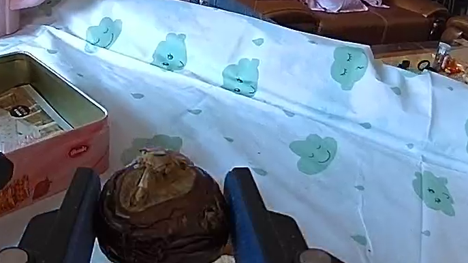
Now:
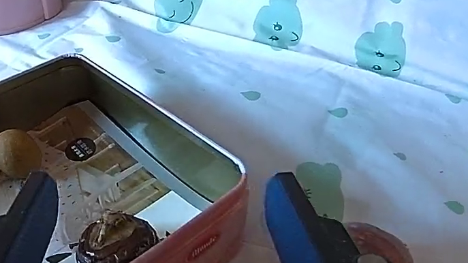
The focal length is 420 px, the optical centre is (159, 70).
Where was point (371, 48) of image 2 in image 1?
[233, 75]
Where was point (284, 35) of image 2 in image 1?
[173, 63]
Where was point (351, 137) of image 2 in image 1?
[198, 125]
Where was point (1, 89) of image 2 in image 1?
out of view
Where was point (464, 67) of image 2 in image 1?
[304, 93]
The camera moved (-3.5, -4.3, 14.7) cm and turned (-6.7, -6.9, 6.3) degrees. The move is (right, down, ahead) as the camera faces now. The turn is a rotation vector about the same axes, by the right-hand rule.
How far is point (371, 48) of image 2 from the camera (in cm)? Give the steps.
In image 1: (233, 75)
Lens distortion: too large to triangulate
Estimated depth ≈ 31.1 cm
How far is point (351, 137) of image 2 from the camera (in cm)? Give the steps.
In image 1: (198, 125)
Lens distortion: too large to triangulate
Estimated depth ≈ 24.4 cm
